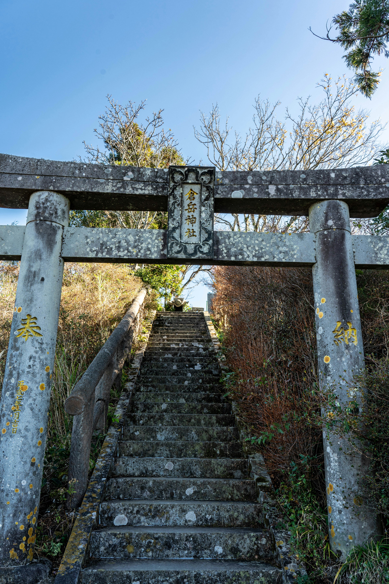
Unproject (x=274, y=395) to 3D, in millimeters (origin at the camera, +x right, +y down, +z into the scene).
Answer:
(1036, 1338, 4629)

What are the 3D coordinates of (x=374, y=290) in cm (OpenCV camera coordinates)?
(251, -2, 500)

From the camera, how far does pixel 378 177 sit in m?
3.93

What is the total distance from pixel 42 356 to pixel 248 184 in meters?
2.81

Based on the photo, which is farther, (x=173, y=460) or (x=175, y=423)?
(x=175, y=423)

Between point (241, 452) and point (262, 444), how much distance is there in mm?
289

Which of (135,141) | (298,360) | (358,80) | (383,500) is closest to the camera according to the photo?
(383,500)

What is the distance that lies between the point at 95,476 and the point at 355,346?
10.2 ft

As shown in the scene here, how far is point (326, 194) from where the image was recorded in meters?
3.93

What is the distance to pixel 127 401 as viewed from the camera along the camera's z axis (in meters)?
5.50

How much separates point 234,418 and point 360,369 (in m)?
2.30

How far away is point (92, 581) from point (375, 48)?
9.49m

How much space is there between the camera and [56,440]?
4844mm

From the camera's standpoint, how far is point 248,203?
13.5 ft

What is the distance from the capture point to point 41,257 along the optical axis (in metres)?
3.71

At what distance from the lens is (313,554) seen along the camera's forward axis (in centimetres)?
327

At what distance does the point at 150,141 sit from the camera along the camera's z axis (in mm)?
15383

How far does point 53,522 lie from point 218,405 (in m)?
2.79

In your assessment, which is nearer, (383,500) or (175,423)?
(383,500)

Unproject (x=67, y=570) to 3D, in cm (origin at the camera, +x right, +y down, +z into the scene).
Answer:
(-104, 229, 296)

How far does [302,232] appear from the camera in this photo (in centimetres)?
423

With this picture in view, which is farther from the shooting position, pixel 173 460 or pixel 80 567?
pixel 173 460

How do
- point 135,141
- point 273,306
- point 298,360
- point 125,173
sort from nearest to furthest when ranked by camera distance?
point 125,173, point 298,360, point 273,306, point 135,141
